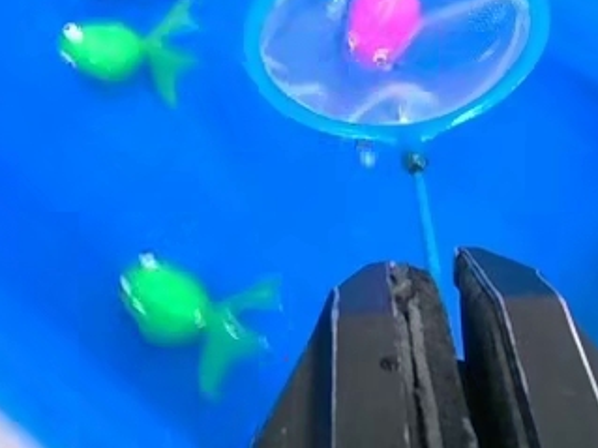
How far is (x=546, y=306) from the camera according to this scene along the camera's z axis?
7.2cm

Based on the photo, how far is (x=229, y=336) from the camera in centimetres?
18.9

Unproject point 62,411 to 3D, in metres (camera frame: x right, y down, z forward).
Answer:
(-0.037, 0.030, 0.121)

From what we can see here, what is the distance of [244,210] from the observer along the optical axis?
204mm

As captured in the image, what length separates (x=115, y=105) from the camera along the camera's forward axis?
22.1cm

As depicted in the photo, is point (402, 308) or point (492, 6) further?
point (492, 6)

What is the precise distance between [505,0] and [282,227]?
83mm

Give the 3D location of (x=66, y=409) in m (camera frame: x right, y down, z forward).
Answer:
(-0.037, 0.030, 0.121)

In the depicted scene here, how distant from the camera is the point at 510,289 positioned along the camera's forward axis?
0.247 feet

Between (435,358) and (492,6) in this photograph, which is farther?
(492,6)

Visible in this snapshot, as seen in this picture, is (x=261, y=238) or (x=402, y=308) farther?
(x=261, y=238)

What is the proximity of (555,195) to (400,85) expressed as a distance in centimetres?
6.2

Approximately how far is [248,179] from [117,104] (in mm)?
46

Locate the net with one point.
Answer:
(458, 51)

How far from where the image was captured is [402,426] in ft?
0.199

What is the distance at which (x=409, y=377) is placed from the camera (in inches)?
2.66

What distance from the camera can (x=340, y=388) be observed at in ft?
0.213

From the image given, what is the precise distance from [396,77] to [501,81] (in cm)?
2.6
